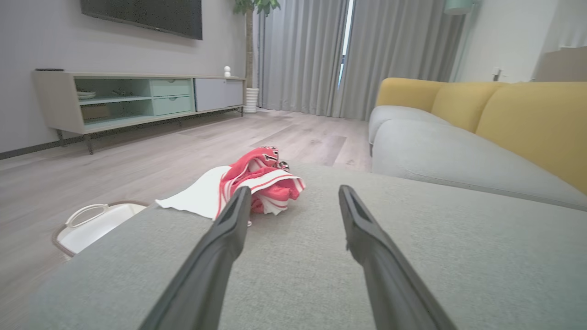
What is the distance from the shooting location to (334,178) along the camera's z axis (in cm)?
45.1

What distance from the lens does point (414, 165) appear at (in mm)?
684

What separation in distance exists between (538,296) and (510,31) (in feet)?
8.322

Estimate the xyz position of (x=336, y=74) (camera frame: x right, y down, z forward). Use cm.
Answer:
(67.1, -159.8, 351.9)

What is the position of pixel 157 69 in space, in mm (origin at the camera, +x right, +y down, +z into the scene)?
(-1320, -1021, 2117)

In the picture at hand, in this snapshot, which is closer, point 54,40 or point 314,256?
point 314,256

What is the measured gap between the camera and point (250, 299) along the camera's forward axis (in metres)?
0.207

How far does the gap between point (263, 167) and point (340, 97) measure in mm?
3619

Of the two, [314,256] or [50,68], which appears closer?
[314,256]

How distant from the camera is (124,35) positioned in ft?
5.788

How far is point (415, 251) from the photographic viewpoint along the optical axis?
264 millimetres

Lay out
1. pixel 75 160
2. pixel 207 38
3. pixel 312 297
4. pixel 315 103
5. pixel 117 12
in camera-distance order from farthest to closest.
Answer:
pixel 315 103 → pixel 207 38 → pixel 117 12 → pixel 75 160 → pixel 312 297

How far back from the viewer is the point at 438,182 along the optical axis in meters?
0.629

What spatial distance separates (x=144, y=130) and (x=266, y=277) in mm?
2341

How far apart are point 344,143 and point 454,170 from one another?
1593mm

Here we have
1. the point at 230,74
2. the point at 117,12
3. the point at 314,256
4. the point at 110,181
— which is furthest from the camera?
the point at 230,74

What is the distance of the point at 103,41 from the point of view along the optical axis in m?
1.636

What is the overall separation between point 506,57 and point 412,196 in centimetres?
227.6

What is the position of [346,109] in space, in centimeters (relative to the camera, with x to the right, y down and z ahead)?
(86.0, -106.9, 365.8)

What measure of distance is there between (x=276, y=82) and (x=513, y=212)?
3917 millimetres

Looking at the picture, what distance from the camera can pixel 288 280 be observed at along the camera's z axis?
22.6 centimetres

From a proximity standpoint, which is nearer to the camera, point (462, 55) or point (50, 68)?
point (50, 68)

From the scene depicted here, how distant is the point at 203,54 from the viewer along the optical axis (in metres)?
2.638
